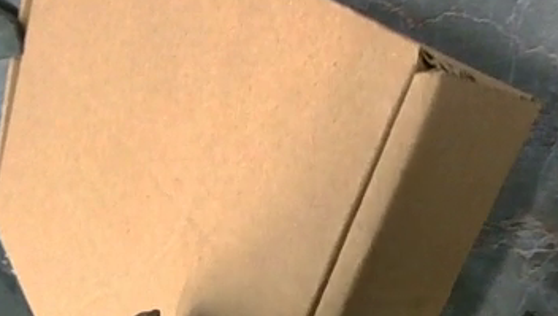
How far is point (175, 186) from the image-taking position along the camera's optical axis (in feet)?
0.538

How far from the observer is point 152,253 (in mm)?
169

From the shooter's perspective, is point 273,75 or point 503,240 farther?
point 503,240

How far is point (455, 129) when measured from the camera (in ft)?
0.357

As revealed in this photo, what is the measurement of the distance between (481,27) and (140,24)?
0.290 feet

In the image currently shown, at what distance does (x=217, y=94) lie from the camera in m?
0.154

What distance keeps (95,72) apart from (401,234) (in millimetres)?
127

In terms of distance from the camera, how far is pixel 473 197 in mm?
118

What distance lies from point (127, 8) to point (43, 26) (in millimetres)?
66

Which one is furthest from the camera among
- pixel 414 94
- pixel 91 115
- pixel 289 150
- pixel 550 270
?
pixel 91 115

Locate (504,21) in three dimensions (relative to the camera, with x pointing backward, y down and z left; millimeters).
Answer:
(-165, -32, -54)

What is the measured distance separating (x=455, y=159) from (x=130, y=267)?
0.320ft

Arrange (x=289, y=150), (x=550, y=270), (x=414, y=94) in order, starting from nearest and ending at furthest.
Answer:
(x=414, y=94) → (x=289, y=150) → (x=550, y=270)

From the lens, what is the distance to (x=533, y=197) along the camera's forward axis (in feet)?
0.515

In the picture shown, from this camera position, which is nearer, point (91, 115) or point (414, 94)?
point (414, 94)

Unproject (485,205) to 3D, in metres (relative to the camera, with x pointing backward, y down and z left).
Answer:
(-0.120, 0.008, -0.037)

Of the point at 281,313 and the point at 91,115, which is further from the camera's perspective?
the point at 91,115

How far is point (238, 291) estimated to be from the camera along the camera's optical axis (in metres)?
0.138

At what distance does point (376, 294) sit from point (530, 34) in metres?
0.079

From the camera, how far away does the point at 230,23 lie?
0.504 ft

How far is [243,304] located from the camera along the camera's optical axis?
13.6 cm

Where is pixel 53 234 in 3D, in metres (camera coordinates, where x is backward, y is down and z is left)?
(-0.224, 0.025, 0.071)

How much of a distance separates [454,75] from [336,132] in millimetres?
24
